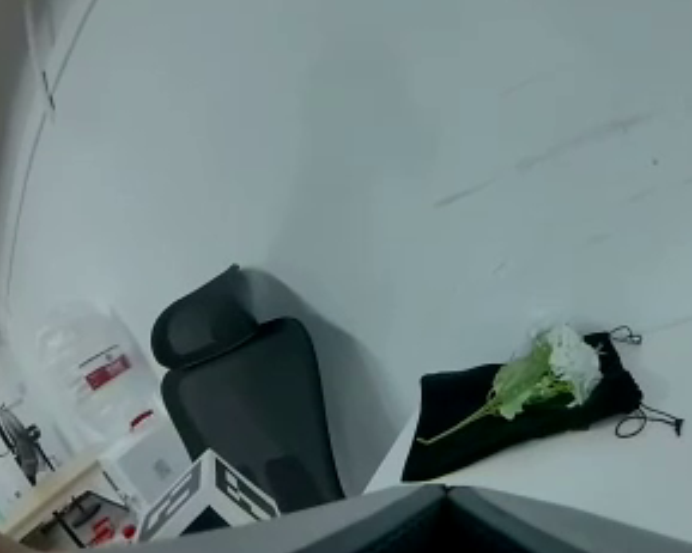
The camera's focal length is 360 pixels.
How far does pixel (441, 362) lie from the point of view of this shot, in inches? 25.0in
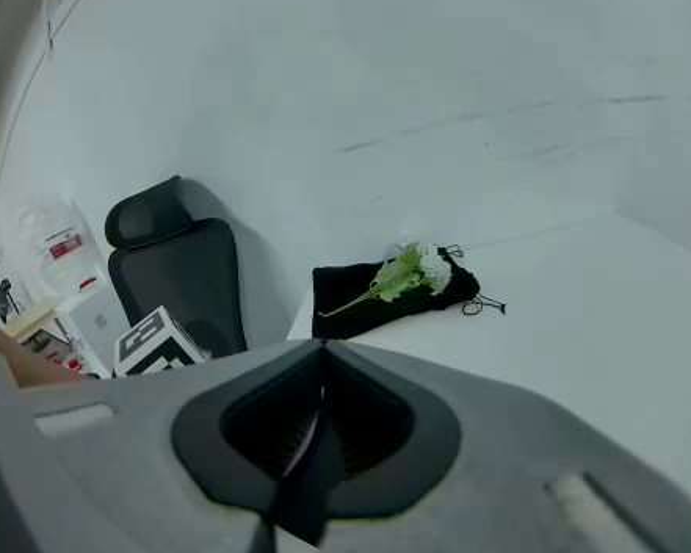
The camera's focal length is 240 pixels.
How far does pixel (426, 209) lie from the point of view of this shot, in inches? 20.9in
